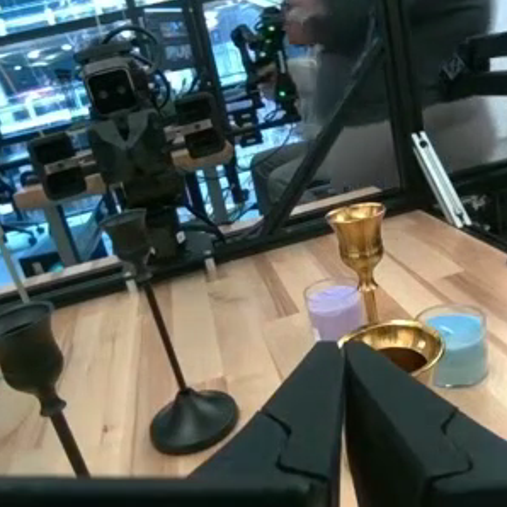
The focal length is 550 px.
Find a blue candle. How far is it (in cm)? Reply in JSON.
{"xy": [461, 370], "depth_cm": 39.2}
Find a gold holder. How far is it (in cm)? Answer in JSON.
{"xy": [354, 220], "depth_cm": 28.7}
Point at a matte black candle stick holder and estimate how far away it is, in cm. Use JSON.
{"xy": [196, 419], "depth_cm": 40.6}
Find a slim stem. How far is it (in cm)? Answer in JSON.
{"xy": [181, 385], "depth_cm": 41.7}
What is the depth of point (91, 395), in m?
0.503
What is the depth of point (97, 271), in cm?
79.1
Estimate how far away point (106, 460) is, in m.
0.408
